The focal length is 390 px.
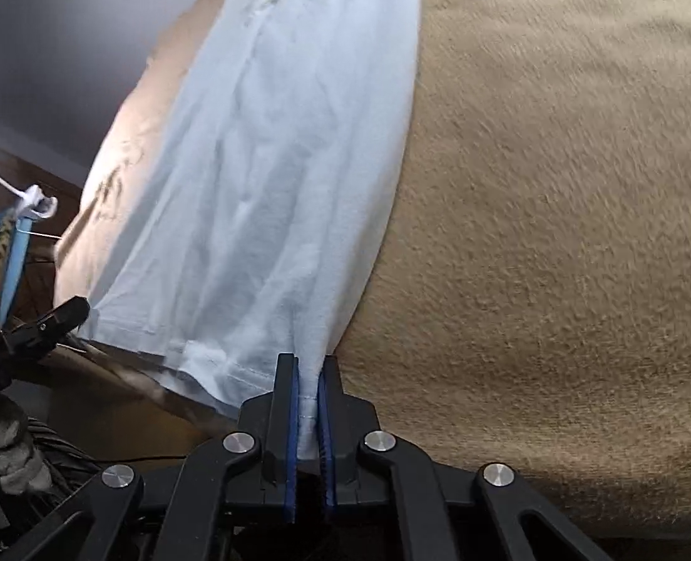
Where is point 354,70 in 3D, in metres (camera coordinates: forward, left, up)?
(0.155, -0.006, 0.093)

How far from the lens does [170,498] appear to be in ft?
0.186

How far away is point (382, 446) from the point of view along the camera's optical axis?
0.076 meters

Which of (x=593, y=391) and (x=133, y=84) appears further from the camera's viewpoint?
(x=133, y=84)

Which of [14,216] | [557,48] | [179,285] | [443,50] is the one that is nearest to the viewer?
[557,48]

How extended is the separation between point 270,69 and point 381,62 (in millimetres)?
83

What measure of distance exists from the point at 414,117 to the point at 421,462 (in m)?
0.119

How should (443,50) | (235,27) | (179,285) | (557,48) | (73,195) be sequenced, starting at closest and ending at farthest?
(557,48) < (443,50) < (179,285) < (235,27) < (73,195)

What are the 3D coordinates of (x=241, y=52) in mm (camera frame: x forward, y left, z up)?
(238, 70, 165)

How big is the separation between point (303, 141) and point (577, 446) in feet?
0.481

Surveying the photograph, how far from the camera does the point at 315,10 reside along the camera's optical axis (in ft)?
0.648

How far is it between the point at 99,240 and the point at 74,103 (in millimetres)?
978

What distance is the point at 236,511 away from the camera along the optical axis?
0.062 m

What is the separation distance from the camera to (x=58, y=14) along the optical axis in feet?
1.811

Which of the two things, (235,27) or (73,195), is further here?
(73,195)

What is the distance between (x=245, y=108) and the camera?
19.9 cm

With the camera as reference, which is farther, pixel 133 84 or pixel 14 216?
pixel 133 84

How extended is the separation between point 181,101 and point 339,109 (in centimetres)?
19.1

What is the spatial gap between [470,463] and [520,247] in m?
0.059

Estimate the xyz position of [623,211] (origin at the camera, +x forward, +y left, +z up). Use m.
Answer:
(0.083, -0.075, 0.018)

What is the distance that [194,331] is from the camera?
0.501 ft

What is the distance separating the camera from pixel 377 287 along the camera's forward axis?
124 millimetres

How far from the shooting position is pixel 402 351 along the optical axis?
0.367ft
